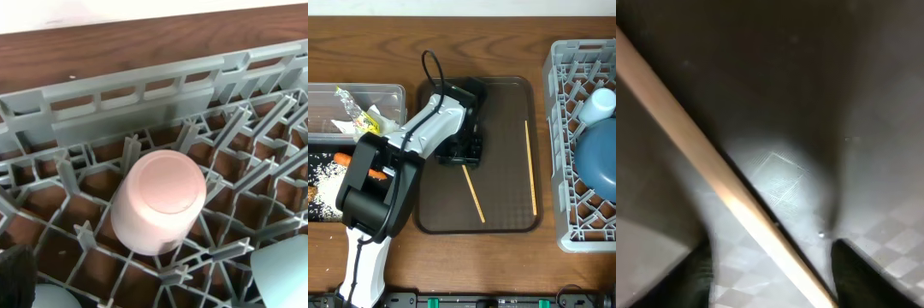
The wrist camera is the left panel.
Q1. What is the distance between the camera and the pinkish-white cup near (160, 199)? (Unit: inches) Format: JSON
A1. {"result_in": 8.4}

